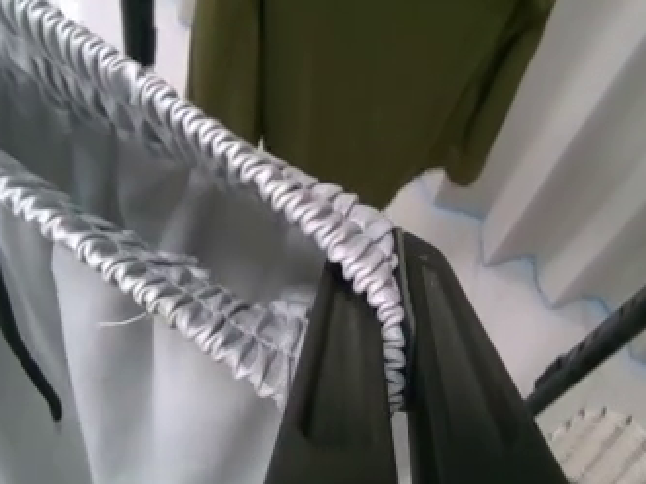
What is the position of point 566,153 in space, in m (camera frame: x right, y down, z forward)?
(0.443, -0.161, 1.147)

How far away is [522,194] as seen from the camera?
4.210 ft

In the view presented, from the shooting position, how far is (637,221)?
3.775 feet

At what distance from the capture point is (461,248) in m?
1.434

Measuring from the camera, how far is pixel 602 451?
0.783 m

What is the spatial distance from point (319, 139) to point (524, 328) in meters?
0.857

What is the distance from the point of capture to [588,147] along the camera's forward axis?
1141mm

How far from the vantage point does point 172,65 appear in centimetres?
160.5

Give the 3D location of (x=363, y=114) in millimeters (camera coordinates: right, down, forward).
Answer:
(42, -132, 658)

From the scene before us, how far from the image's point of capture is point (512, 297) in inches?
54.30

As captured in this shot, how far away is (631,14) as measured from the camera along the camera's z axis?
1.006m

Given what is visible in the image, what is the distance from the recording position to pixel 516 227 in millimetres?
1306

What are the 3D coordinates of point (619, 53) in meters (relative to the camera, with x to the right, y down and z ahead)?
(0.481, -0.305, 1.025)
